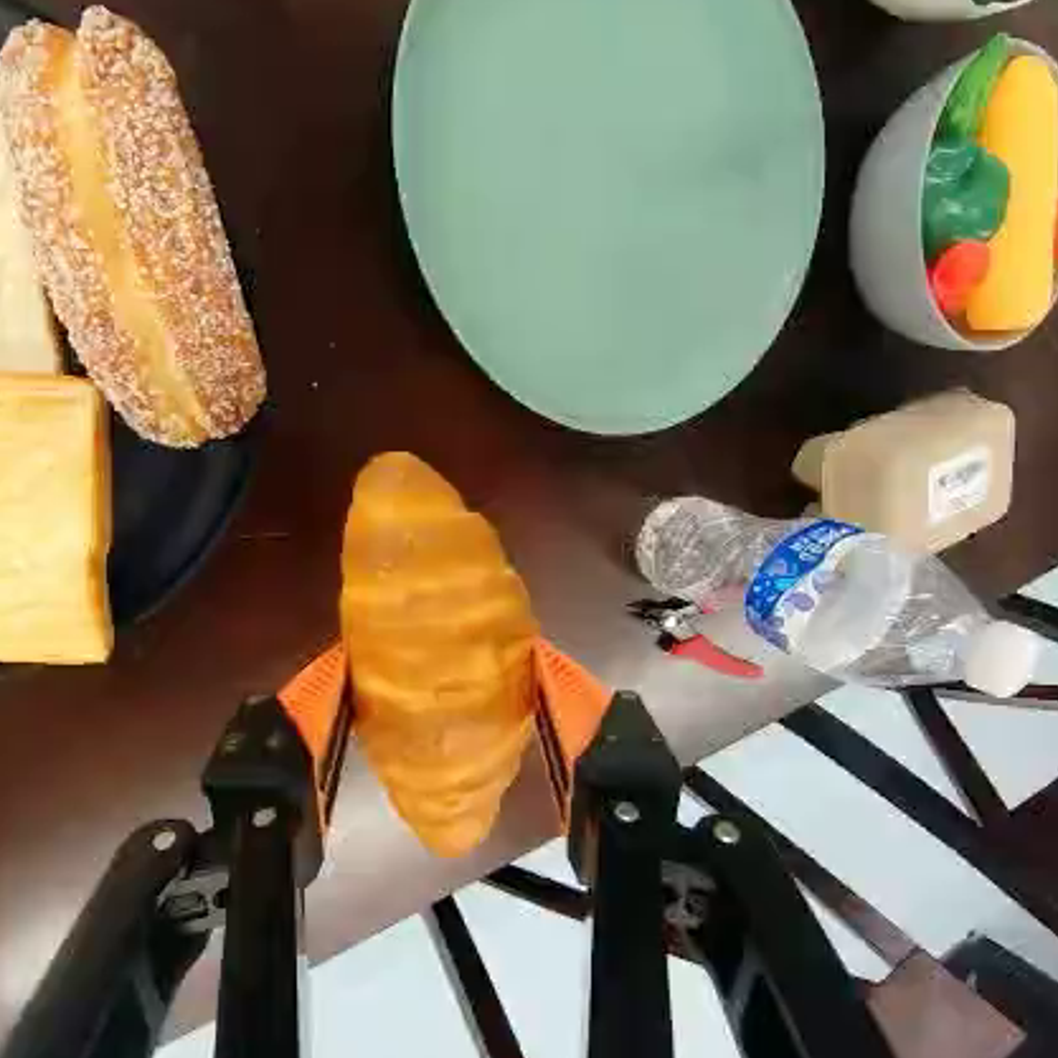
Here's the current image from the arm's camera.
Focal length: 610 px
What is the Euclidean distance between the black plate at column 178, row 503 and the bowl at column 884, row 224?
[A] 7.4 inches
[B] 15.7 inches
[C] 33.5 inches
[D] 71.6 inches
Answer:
B
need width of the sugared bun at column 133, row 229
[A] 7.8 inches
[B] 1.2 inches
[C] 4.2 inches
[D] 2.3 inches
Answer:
D
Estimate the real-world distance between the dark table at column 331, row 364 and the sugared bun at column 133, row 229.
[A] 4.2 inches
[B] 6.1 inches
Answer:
A
